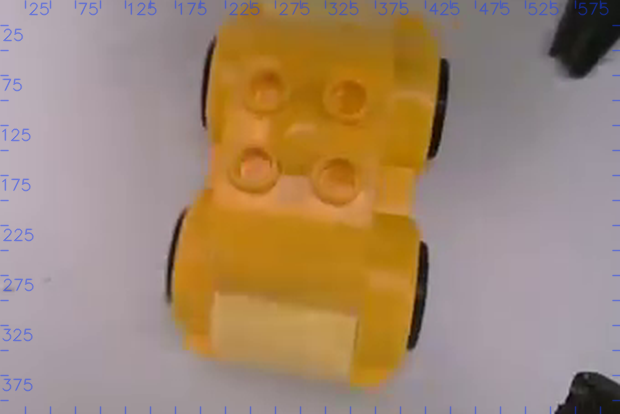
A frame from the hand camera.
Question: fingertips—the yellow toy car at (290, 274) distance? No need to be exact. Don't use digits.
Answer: six centimetres

